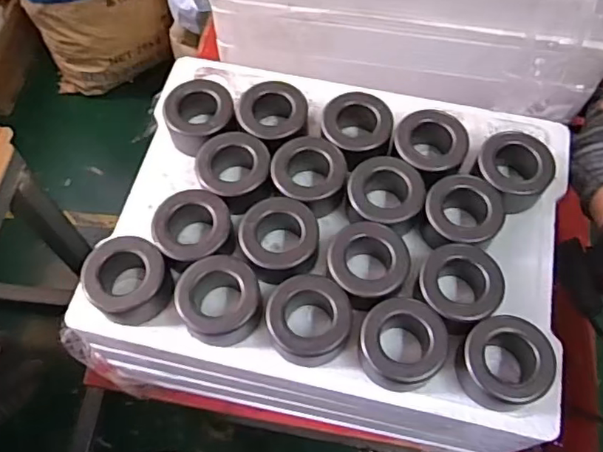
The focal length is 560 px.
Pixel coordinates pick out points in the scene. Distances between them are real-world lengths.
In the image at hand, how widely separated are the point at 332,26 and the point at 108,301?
0.326m

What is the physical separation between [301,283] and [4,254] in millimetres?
1128

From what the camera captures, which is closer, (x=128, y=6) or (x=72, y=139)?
(x=128, y=6)

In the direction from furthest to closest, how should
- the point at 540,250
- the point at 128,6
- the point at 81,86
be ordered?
the point at 81,86 → the point at 128,6 → the point at 540,250

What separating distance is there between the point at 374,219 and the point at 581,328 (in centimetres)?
27.5

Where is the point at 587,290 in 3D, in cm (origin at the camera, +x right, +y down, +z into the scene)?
(26.2, 5.9, 50.8)

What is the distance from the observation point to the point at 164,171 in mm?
494

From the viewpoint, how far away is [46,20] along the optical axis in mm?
1368

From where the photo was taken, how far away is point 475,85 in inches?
20.64

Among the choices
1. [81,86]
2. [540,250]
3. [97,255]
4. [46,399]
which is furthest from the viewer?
[81,86]

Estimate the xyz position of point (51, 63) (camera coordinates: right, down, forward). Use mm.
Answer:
(-694, -450, 1547)

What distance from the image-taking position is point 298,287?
40.5 cm

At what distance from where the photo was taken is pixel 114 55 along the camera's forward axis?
147.0 centimetres

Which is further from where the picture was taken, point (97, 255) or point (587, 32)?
point (587, 32)

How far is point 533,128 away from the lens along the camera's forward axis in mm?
513

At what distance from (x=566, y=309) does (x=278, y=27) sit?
40.5 centimetres

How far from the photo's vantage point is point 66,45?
4.686 ft

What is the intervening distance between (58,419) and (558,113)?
1.051 m

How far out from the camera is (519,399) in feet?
1.246

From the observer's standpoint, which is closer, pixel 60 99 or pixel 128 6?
pixel 128 6

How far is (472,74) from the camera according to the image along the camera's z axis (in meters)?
0.521

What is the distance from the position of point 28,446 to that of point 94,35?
97.0 centimetres

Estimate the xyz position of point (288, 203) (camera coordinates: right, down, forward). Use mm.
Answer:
(-10, -18, 437)
